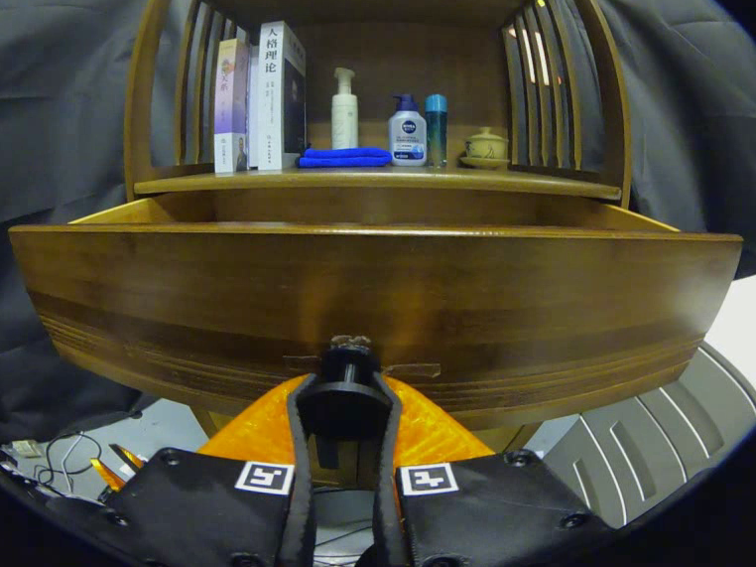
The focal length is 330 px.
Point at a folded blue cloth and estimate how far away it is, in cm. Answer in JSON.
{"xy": [345, 158], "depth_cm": 45.2}
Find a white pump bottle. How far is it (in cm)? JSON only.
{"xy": [345, 110], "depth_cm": 48.2}
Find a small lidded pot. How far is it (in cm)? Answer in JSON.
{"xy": [484, 146], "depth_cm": 48.0}
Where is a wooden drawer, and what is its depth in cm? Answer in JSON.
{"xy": [365, 298], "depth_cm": 14.3}
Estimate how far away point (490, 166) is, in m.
0.49
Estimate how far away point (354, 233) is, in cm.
13.3
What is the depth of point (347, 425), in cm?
10.8
